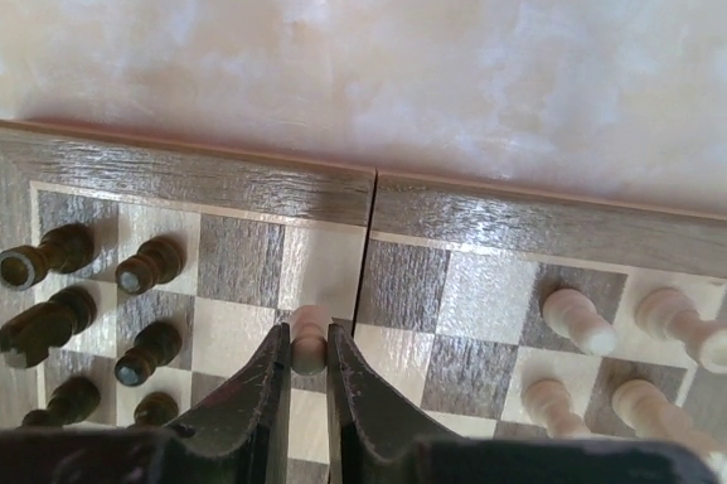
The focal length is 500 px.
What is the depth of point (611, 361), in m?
0.17
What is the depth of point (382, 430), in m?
0.07
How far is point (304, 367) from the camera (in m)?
0.14
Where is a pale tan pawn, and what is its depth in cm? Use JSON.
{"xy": [571, 315], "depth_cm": 15.4}
